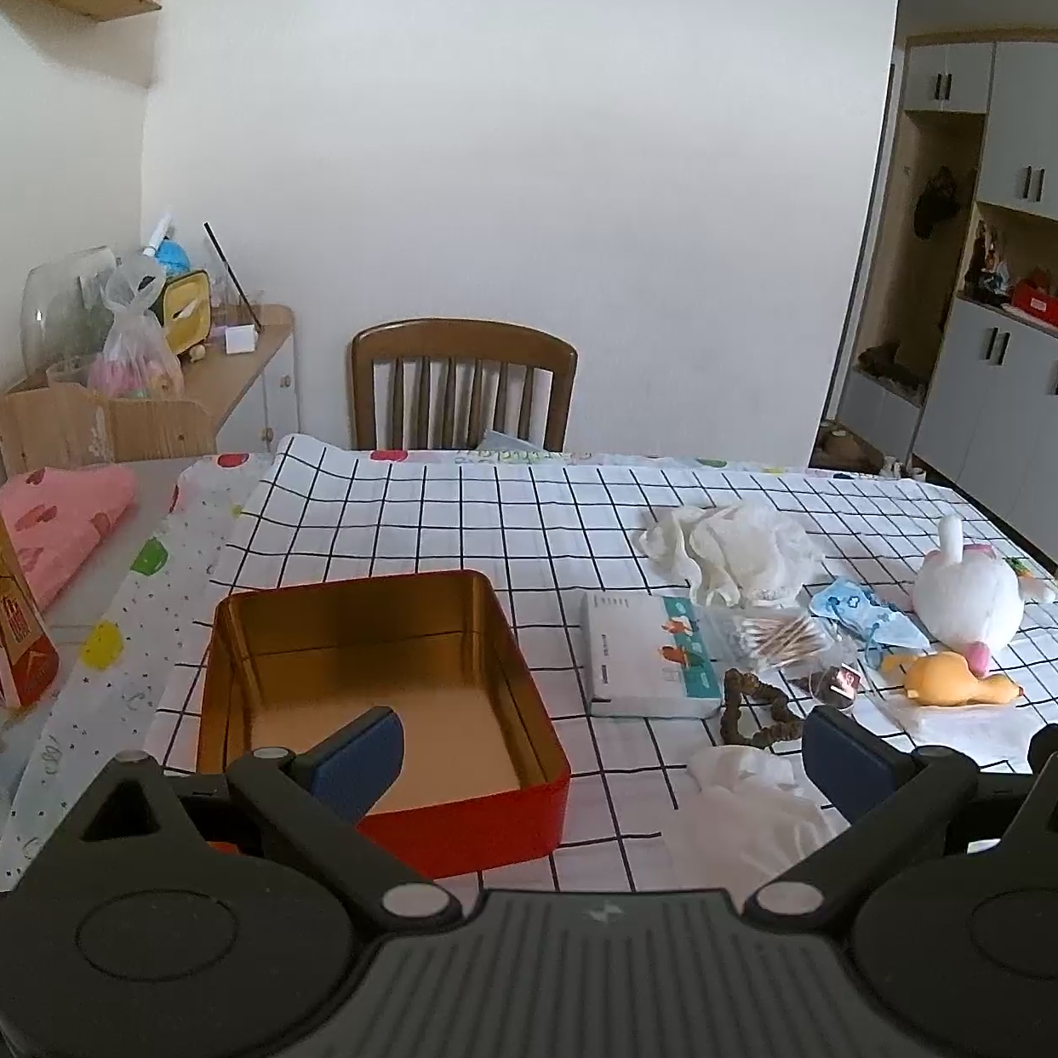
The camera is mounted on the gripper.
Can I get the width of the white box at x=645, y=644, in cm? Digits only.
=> 8.4
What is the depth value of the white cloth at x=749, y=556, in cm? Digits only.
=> 53.2
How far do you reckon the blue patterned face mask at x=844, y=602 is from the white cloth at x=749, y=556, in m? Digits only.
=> 0.097
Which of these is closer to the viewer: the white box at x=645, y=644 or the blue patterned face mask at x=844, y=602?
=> white box
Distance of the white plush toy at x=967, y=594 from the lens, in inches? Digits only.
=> 18.8
